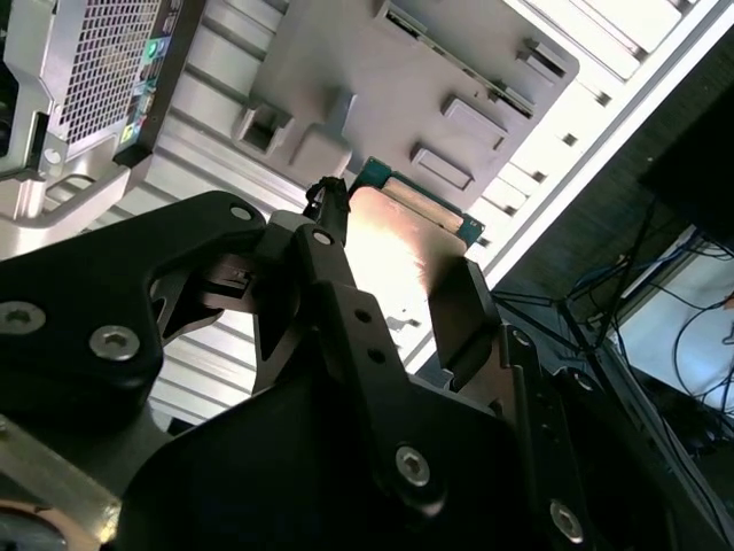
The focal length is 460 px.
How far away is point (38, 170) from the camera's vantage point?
256mm

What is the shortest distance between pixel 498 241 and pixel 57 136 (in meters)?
0.36

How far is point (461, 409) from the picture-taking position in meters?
0.09

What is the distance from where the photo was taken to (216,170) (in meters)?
0.41

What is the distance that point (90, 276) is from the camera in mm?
74

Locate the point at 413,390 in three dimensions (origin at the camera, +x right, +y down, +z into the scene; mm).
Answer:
(8, 20, 78)

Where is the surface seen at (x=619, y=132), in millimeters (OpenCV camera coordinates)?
(219, -120, 387)

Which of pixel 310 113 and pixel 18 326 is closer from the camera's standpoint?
pixel 18 326

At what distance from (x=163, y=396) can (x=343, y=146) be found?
1.512 feet

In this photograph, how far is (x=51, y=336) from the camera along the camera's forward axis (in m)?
0.06

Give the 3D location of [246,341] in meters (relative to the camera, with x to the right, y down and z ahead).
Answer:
(-0.137, 0.080, 0.523)

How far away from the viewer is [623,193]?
1.29 meters

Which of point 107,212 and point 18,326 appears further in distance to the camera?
point 107,212

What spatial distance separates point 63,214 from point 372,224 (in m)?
0.23

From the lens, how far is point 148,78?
0.34 meters

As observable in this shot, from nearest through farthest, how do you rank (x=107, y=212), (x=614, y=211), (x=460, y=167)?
(x=460, y=167)
(x=107, y=212)
(x=614, y=211)

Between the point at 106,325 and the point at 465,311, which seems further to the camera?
the point at 465,311

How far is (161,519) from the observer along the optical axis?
0.170 ft

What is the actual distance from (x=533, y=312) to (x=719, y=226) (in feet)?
1.73

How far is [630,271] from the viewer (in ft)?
4.04

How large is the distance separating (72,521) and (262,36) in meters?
0.37

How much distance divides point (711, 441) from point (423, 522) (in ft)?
7.42

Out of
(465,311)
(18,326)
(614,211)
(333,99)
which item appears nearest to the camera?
(18,326)
